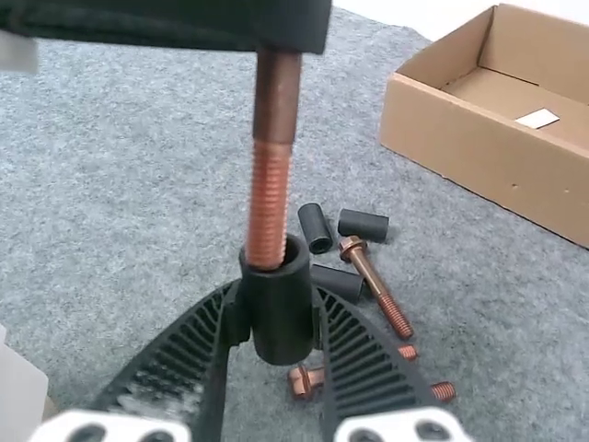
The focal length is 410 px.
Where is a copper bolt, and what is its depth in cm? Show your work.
Position in the image: (352, 248)
Endpoints: (346, 237), (401, 338)
Size in the image = √((401 - 346)² + (338 - 237)²) = 115 px
Actual size ≈ 7.3 cm
Depth = focal length × actual size / size in the image = 410 × 7.3 / 115 = 26.0 cm
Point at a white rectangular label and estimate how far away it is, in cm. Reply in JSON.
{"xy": [543, 117], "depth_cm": 38.8}
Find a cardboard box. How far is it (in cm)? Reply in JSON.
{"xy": [516, 62], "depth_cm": 42.1}
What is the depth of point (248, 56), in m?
0.474
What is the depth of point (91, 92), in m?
0.431
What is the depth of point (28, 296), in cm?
27.2
